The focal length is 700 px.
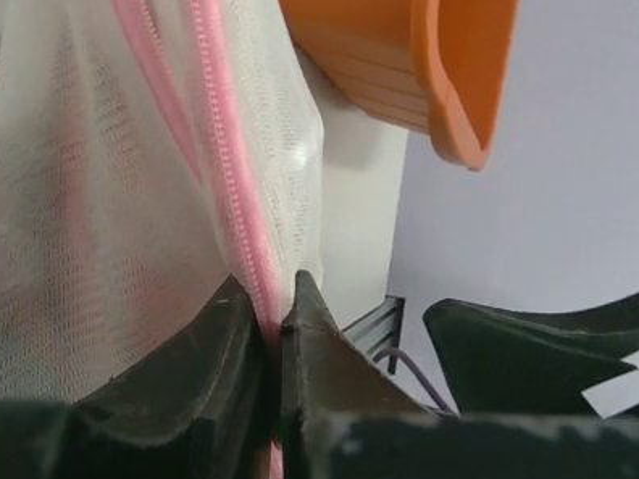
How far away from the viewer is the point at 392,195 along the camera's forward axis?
0.726 meters

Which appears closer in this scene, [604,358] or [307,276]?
[307,276]

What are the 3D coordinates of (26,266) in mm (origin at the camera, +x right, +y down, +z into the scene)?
(-61, 6, 145)

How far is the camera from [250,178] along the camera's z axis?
4.34 inches

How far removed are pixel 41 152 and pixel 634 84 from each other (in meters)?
0.696

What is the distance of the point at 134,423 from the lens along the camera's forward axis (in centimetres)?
7.0

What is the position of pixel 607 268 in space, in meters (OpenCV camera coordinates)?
(0.300, 0.029, 0.738)

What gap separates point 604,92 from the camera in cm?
72.0

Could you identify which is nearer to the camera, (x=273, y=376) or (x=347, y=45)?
(x=273, y=376)

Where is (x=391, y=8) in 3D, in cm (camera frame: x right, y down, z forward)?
(3.5, -11.2, 33.4)

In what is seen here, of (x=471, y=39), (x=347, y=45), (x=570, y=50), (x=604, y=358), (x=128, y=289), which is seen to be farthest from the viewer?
(x=570, y=50)

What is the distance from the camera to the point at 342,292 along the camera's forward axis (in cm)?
62.9

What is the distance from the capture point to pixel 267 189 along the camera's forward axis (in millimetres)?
115

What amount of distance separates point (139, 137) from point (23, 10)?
4.1cm

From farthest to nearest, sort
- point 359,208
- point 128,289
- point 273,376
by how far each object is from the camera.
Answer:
1. point 359,208
2. point 128,289
3. point 273,376

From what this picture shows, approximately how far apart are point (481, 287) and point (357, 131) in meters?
0.292

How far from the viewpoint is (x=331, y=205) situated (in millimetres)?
555

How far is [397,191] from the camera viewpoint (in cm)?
74.1

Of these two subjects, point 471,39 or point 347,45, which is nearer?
point 347,45

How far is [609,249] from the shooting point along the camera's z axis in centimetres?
73.5

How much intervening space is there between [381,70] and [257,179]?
0.297m

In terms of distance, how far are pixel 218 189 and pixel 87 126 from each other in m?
0.044

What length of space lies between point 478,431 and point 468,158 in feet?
1.490
